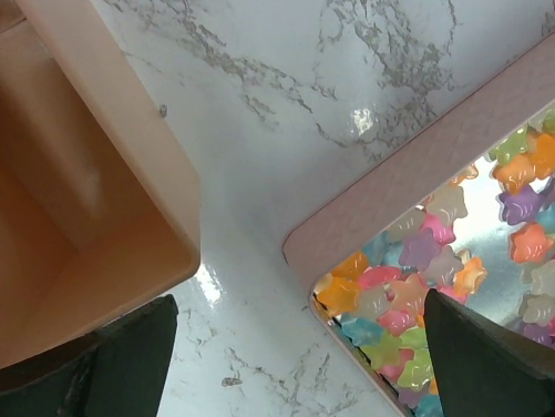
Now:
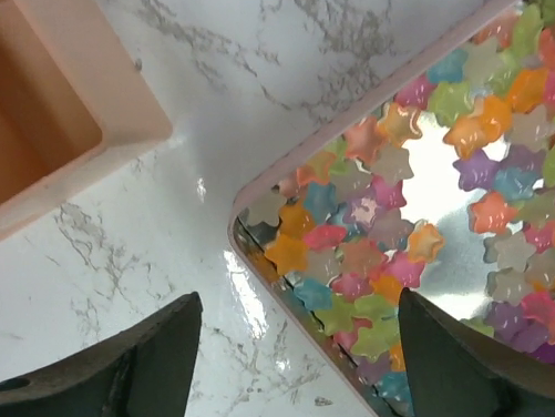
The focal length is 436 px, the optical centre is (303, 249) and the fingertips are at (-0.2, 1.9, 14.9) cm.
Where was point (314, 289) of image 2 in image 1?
[364, 328]
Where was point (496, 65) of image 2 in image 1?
[552, 106]
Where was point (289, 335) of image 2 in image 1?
[331, 367]
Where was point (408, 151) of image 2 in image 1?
[462, 189]
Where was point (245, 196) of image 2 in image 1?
[298, 241]
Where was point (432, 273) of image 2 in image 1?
[473, 302]
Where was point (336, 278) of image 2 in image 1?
[383, 314]
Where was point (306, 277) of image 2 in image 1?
[355, 316]
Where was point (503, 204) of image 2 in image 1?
[542, 235]
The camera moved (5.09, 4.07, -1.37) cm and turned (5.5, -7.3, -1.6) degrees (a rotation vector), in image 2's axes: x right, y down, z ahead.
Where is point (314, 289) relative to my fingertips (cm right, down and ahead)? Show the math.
In image 1: (364, 328)
Lens distortion: small
Without the rotation = (364, 328) rotated by (-5.5, 7.3, 1.6) degrees = (421, 377)
Shift in x = 421 - 314 = 107 px
Pixels from centre = 421 - 303 = 118 px
Depth = (focal length × move right - pixels from centre × move ahead) / shift = (436 × 5.09 - 118 × (-1.37)) / 107 = (2219.24 - (-161.66)) / 107 = 2380.9 / 107 = 22.3 cm
Right of the camera = (x - centre x) × depth / focal length = (314 - 303) × 22.3 / 436 = 0.6 cm
Down from the camera = (y - centre y) × depth / focal length = (289 - 249) × 22.3 / 436 = 2.0 cm
From the fingertips = (right, down, depth) - fingertips = (0.6, 2.0, 22.3) - (-0.2, 1.9, 14.9) = (0.8, 0.1, 7.4) cm
Would closing now pinch that exact spot? no
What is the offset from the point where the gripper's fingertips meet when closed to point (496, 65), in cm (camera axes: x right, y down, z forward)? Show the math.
In image 1: (552, 106)
Lens distortion: small
Without the rotation = (552, 106) rotated by (-5.5, 7.3, 1.6) degrees = (627, 149)
Shift in x = 627 - 496 = 131 px
Pixels from centre = 627 - 303 = 324 px
Depth = (focal length × move right - pixels from centre × move ahead) / shift = (436 × 5.09 - 324 × (-1.37)) / 131 = (2219.24 - (-443.88)) / 131 = 2663.12 / 131 = 20.3 cm
Right of the camera = (x - centre x) × depth / focal length = (496 - 303) × 20.3 / 436 = 9.0 cm
Down from the camera = (y - centre y) × depth / focal length = (65 - 249) × 20.3 / 436 = -8.6 cm
From the fingertips = (right, down, depth) - fingertips = (9.0, -8.6, 20.3) - (-0.2, 1.9, 14.9) = (9.2, -10.5, 5.4) cm
Would closing now pinch that exact spot? no
